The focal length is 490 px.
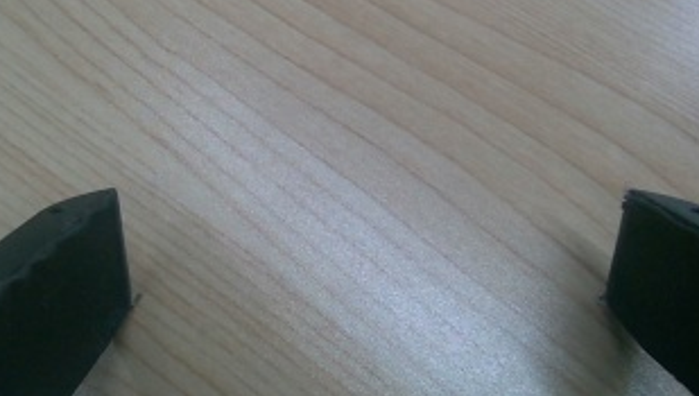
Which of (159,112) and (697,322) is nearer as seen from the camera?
(697,322)

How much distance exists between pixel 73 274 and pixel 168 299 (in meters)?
0.03

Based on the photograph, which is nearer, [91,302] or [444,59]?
[91,302]

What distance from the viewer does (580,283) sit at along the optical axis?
101mm

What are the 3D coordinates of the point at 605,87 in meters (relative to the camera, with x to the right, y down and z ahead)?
(0.062, -0.027, 0.121)

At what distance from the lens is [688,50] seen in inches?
5.00

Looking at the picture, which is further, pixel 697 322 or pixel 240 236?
pixel 240 236

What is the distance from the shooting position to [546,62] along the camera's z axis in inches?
4.85

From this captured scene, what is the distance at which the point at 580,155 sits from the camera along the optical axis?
11.3 centimetres

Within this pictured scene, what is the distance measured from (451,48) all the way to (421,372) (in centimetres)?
7.7

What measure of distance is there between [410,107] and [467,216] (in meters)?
0.03

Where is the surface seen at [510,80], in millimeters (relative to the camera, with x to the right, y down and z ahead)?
(39, -29, 120)

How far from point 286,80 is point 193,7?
1.37 inches

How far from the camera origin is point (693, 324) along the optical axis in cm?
7.3

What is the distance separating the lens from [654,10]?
132 millimetres

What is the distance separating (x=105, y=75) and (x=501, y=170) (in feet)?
0.32

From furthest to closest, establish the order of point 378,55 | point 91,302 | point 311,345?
point 378,55
point 311,345
point 91,302

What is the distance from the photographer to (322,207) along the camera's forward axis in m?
0.10

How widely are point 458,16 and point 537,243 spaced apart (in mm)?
62

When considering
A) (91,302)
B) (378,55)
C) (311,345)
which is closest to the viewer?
(91,302)

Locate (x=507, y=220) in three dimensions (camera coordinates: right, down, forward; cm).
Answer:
(3.3, 0.5, 10.5)

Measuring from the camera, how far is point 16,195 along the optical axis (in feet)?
0.33

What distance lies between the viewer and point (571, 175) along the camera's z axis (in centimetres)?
11.1
